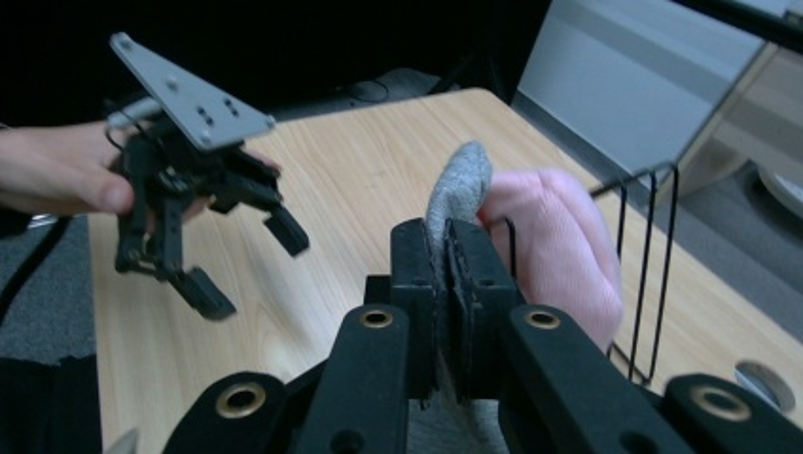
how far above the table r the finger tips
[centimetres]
25.0 cm
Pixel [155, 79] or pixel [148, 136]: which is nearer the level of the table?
pixel [148, 136]
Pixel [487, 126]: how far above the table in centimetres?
0.0 cm
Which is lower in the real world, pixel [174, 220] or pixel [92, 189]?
pixel [174, 220]
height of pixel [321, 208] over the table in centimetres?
0.0 cm
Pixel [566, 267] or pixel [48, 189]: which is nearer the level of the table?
pixel [48, 189]
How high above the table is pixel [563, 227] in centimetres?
18.4 cm
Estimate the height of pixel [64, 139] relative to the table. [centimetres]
15.8 cm
